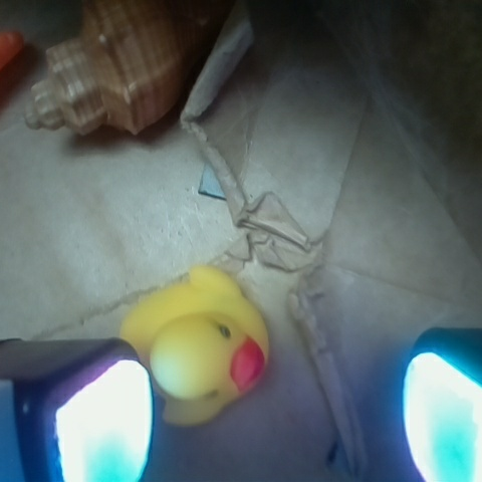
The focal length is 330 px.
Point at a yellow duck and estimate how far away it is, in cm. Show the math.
Pixel: (195, 331)
Edge pixels: (151, 376), (254, 309)
Size in the image = √((254 - 151)² + (376 - 309)²) = 123 px
Physical size ≈ 2.6 cm
Distance = focal length × physical size / size in the image = 330 × 2.6 / 123 = 7.0 cm
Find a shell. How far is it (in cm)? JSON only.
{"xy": [118, 75], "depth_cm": 7.4}
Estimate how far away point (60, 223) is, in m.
0.092
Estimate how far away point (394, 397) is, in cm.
8.5
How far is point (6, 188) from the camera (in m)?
0.092
